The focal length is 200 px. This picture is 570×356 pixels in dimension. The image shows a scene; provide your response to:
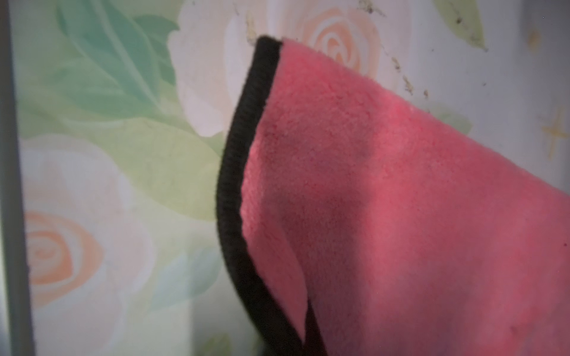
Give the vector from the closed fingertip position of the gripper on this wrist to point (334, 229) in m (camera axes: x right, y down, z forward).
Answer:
(0.023, -0.029, 0.006)

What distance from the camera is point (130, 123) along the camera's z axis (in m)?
0.07

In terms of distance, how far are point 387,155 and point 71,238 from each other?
13.9 centimetres

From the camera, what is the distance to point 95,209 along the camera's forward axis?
0.07 meters

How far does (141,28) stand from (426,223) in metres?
0.16

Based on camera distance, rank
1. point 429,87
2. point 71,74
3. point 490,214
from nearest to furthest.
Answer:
point 71,74 < point 429,87 < point 490,214

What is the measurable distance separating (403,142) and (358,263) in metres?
0.06

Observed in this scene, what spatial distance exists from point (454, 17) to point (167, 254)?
18.1 centimetres

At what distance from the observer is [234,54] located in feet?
0.26

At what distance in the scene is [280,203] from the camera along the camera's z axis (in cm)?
9.2

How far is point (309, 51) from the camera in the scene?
3.36 inches

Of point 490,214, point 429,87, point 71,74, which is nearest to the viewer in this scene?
point 71,74

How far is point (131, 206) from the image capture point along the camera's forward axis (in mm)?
77

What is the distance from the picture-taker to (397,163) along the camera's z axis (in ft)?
0.35

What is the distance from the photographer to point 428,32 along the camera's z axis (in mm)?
105

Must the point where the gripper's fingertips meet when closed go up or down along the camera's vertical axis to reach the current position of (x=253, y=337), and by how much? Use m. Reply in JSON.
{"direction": "down", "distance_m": 0.018}

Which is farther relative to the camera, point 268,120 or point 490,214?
point 490,214

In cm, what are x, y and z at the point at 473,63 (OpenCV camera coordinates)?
(10.9, -6.5, 11.6)

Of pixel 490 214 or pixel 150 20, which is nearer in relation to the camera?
pixel 150 20

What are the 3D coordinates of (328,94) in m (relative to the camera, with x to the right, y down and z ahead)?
(0.019, -0.037, 0.089)

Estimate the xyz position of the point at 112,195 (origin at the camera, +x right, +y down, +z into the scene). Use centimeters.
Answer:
(-6.5, 0.4, 7.4)

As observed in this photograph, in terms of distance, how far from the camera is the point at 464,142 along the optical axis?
0.12m

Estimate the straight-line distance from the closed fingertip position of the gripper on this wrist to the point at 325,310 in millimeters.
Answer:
24

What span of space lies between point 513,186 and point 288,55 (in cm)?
16.9

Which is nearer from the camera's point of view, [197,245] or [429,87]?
[197,245]

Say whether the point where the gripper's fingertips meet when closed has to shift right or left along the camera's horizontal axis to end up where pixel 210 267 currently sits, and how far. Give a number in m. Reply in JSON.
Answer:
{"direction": "left", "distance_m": 0.034}
